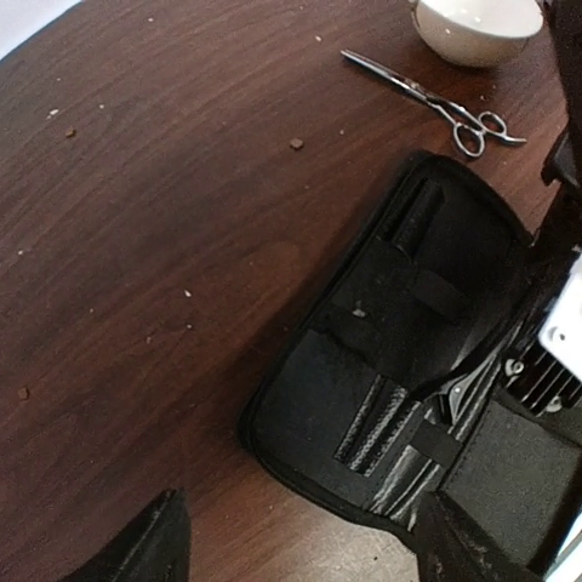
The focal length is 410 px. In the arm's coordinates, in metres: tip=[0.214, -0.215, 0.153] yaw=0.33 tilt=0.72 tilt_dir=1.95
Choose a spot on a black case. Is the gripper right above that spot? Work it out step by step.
Black case: pixel (383, 415)
Where the gripper would land: (312, 466)
Error right in the picture ~ 0.039 m
Error up in the picture ~ 0.028 m
Picture right, in the arm's axes = (cos(yaw), sin(yaw)) = (cos(0.33), sin(0.33)) = (0.946, 0.324)
Picture up, in the arm's axes = (-sin(yaw), cos(yaw)) = (-0.324, 0.946)
Move = error right * picture right + error up * picture up = 0.039 * (0.946, 0.324) + 0.028 * (-0.324, 0.946) = (0.028, 0.039) m
Goal = tip + move = (0.214, -0.215) + (0.028, 0.039) = (0.242, -0.176) m
Length of the move = sqrt(0.028**2 + 0.039**2) = 0.048 m
Lined up (within 0.02 m)? 0.048 >= 0.02, so no
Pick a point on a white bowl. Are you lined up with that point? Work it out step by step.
White bowl: pixel (473, 33)
Where the gripper would land: (312, 466)
Error right in the picture ~ 0.121 m
Error up in the picture ~ 0.282 m
Picture right, in the arm's axes = (cos(yaw), sin(yaw)) = (cos(0.33), sin(0.33)) = (0.946, 0.324)
Picture up, in the arm's axes = (-sin(yaw), cos(yaw)) = (-0.324, 0.946)
Move = error right * picture right + error up * picture up = 0.121 * (0.946, 0.324) + 0.282 * (-0.324, 0.946) = (0.023, 0.306) m
Goal = tip + move = (0.214, -0.215) + (0.023, 0.306) = (0.237, 0.091) m
Length of the move = sqrt(0.023**2 + 0.306**2) = 0.307 m
Lined up (within 0.02 m)? 0.307 >= 0.02, so no
